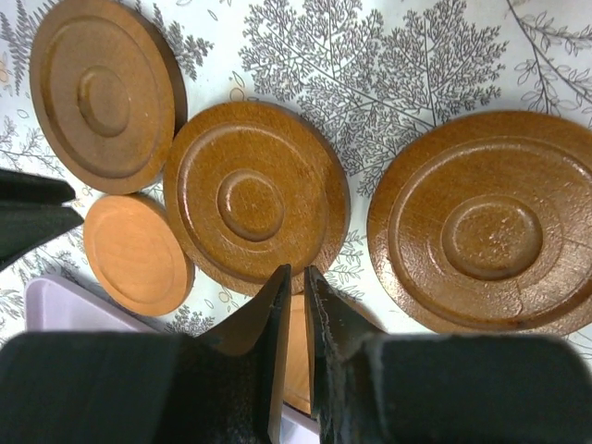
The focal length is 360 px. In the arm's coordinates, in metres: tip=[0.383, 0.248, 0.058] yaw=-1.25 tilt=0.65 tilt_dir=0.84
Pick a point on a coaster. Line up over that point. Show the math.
Coaster: at (257, 198)
Spot straight below the gripper: (325, 240)
Error right in the picture ≈ -0.040 m
Error up in the picture ≈ 0.017 m
Picture right, in the arm's axes = (cos(yaw), sin(yaw)) = (cos(-1.25), sin(-1.25)) = (0.315, -0.949)
Picture up, in the arm's axes = (-sin(yaw), cos(yaw)) = (0.949, 0.315)
Move = error right × picture right + error up × picture up = -0.040 × (0.315, -0.949) + 0.017 × (0.949, 0.315) = (0.004, 0.043) m
New position = tip + move = (0.383, 0.248) + (0.004, 0.043) = (0.387, 0.291) m
Distance to move = √(0.004² + 0.043²) = 0.043 m
Lined up before moving (within 0.02 m)? 0.043 ≥ 0.02, so no
